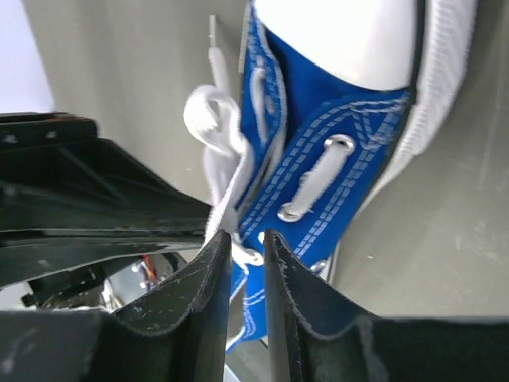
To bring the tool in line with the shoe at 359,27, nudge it right.
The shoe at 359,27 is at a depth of eleven centimetres.
